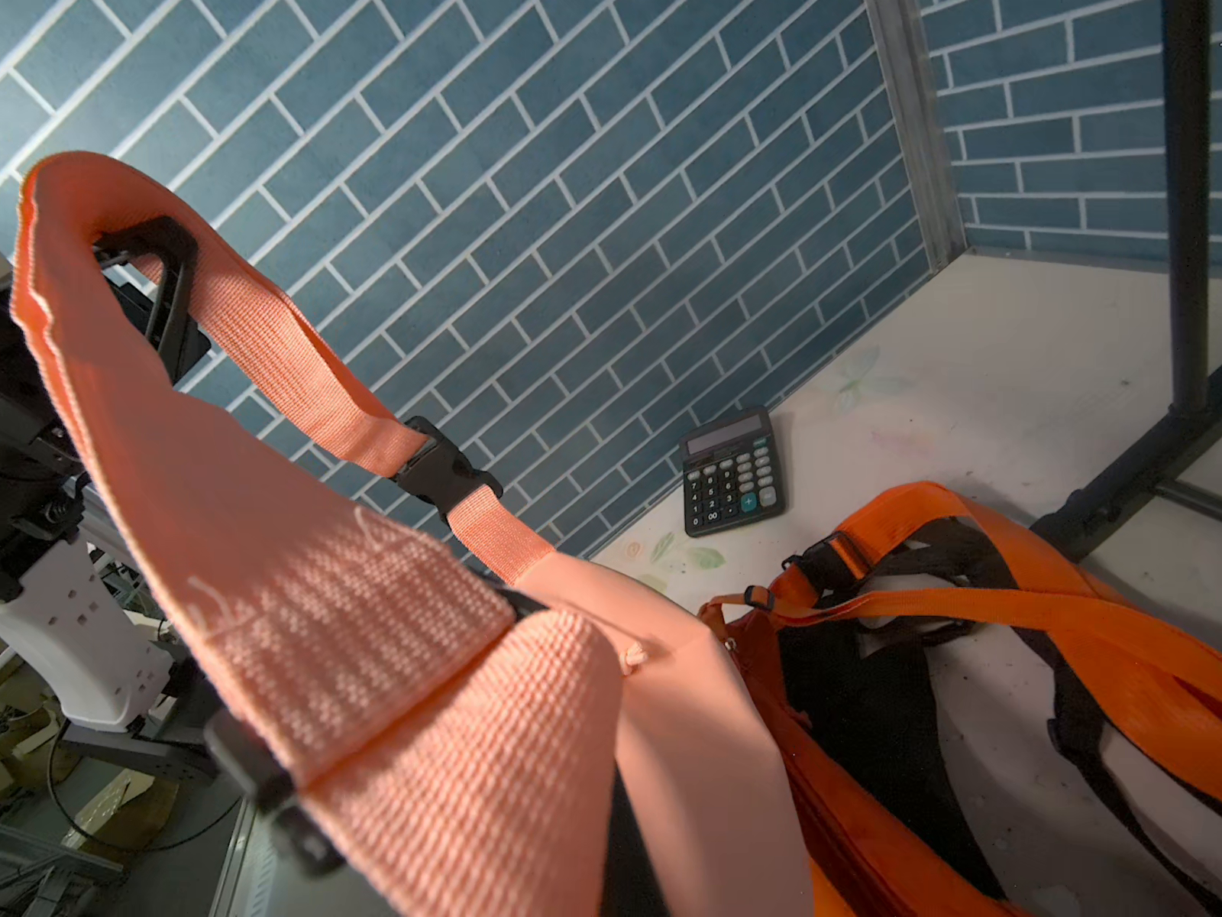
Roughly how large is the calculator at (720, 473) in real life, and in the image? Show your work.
Real size ~ 11.5 cm
Edge pixels: (683, 483), (779, 459)
Size in the image = sqrt((779 - 683)**2 + (483 - 459)**2) = 99 px
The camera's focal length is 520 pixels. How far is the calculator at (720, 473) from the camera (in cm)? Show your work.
Depth = focal length * real size / size in the image = 520 * 11.5 / 99 = 60.4 cm
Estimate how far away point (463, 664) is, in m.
0.081
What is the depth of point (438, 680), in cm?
7.8
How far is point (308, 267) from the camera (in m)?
0.538
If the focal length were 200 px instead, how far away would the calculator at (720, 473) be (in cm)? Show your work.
Depth = focal length * real size / size in the image = 200 * 11.5 / 99 = 23.2 cm
